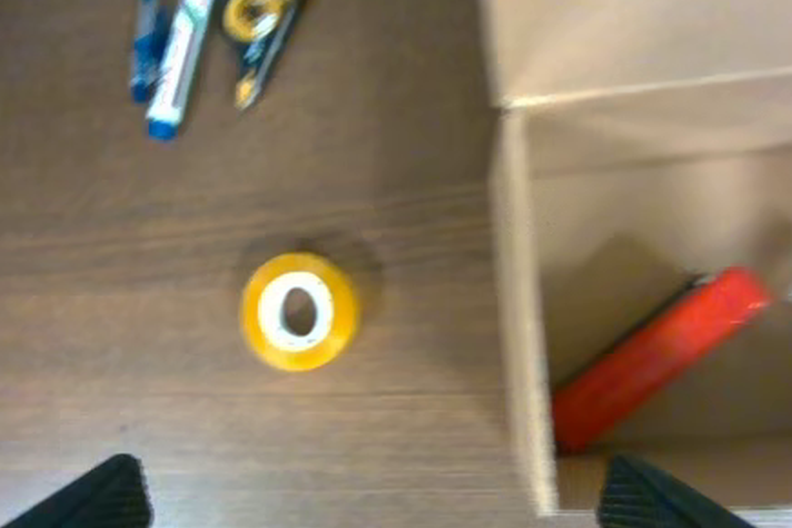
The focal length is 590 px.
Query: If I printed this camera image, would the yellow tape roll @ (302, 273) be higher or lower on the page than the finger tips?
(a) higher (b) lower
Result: (a) higher
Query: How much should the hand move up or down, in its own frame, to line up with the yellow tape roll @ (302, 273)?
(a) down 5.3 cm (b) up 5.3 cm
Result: (a) down 5.3 cm
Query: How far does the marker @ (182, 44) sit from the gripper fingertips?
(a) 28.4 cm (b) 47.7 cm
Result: (a) 28.4 cm
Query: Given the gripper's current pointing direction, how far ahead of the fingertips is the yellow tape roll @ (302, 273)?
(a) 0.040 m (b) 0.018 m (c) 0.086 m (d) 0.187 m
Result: (d) 0.187 m
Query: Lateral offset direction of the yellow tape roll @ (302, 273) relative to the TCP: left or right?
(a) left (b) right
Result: (a) left
